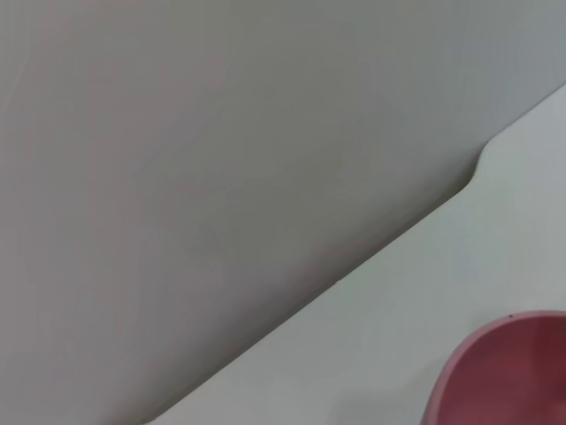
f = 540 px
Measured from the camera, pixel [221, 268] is 384 mm away.
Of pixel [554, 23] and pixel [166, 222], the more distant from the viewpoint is pixel [554, 23].
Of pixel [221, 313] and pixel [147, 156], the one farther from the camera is pixel [221, 313].
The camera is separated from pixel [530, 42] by 432 mm.
